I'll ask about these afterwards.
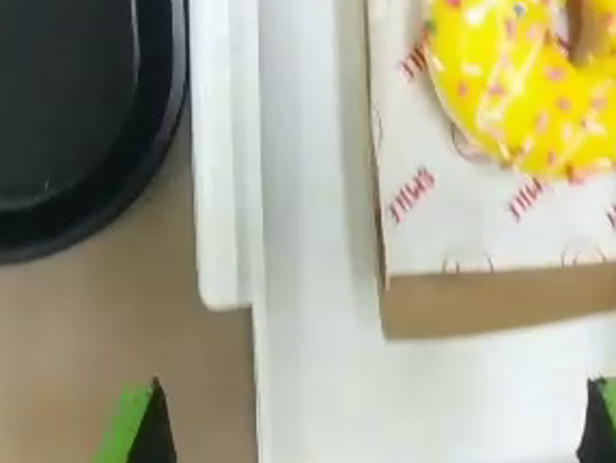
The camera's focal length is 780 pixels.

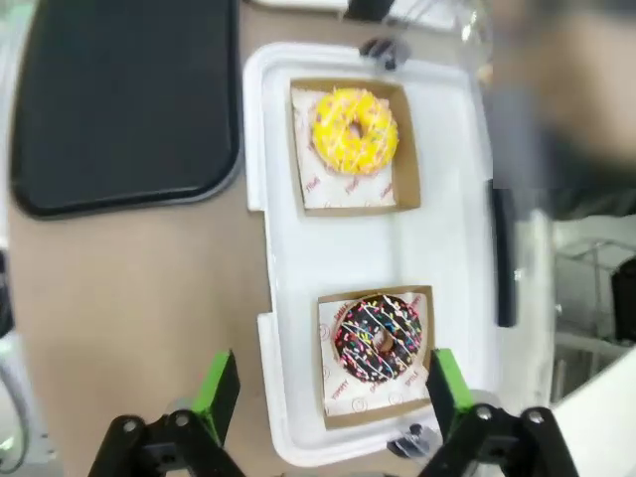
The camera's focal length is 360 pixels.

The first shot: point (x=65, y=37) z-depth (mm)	215
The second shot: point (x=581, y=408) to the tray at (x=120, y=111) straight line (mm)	850
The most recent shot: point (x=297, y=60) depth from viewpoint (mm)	345
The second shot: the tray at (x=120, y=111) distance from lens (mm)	315
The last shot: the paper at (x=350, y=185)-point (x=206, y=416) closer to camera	point (x=206, y=416)
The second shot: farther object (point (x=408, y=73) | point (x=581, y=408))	point (x=581, y=408)
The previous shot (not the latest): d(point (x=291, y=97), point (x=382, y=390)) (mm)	103
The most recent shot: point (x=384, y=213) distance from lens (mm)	385
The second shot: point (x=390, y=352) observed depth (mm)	345
